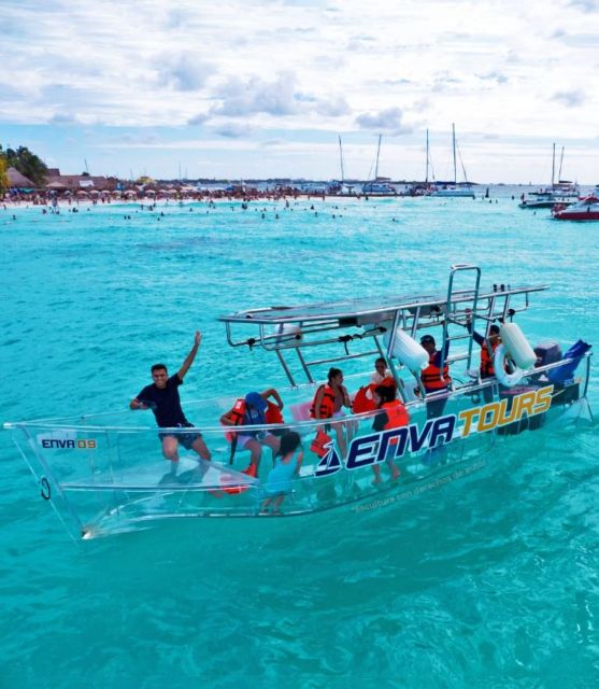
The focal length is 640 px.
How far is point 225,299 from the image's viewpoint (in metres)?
28.7

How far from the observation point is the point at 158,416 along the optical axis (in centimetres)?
855

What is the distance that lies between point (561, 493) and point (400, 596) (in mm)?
3747

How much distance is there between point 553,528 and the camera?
29.1 ft

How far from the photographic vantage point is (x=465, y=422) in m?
9.27

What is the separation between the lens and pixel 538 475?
33.9 ft

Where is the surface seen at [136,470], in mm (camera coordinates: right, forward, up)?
(-2017, 7879, -1560)

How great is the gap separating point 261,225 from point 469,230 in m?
24.6

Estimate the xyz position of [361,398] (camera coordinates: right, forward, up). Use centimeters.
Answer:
(88, 900, -77)

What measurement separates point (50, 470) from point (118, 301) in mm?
21145

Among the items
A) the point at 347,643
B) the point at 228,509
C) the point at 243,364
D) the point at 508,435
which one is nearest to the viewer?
the point at 347,643

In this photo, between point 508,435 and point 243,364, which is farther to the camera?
point 243,364

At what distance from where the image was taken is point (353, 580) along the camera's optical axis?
7.75 m

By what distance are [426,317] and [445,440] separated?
6.92 ft

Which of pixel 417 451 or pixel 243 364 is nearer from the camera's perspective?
pixel 417 451

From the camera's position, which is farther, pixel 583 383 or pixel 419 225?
pixel 419 225

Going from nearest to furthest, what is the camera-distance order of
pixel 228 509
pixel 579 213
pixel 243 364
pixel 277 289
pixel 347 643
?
1. pixel 347 643
2. pixel 228 509
3. pixel 243 364
4. pixel 277 289
5. pixel 579 213

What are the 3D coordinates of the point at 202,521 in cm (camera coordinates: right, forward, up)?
(-125, 827, -229)

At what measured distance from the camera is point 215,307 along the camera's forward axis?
88.3ft

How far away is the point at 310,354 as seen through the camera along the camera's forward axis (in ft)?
63.0

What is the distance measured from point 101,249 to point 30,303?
23792mm

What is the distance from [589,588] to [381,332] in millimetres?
4106

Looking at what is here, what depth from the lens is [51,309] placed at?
84.5 ft
